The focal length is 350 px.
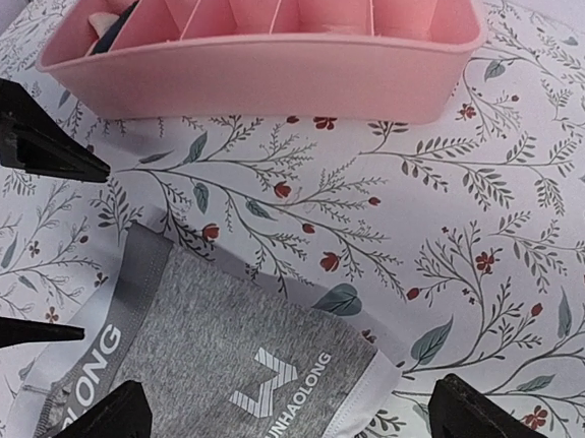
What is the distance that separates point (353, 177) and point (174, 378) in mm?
166

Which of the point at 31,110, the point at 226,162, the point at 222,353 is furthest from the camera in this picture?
the point at 226,162

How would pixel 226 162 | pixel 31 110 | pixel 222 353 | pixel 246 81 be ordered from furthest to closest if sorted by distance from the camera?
pixel 226 162
pixel 246 81
pixel 222 353
pixel 31 110

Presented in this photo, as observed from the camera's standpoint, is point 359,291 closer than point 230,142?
Yes

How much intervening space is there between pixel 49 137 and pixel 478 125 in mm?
275

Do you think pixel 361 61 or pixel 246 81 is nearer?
pixel 361 61

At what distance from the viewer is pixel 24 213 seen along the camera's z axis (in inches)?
9.63

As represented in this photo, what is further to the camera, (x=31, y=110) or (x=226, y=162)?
(x=226, y=162)

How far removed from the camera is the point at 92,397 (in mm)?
184

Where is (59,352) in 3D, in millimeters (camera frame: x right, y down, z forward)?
(-168, 96, 198)

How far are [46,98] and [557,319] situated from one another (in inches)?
19.50

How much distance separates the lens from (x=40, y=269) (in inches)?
8.79

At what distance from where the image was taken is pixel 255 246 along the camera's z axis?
8.28 inches

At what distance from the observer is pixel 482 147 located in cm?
21.6

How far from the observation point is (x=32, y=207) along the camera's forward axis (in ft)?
0.806

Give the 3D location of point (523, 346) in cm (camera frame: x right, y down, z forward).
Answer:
(14.0, 7.6, 16.7)

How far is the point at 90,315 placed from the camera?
0.202m

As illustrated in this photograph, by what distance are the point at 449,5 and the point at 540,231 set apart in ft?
0.548

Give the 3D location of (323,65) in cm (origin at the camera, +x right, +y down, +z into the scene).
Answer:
(1.7, -8.5, 17.9)

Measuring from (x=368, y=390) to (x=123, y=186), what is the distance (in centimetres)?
21.5

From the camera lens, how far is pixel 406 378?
0.566 ft

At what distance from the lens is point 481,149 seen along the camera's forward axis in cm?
21.5

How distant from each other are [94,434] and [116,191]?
20.8 centimetres
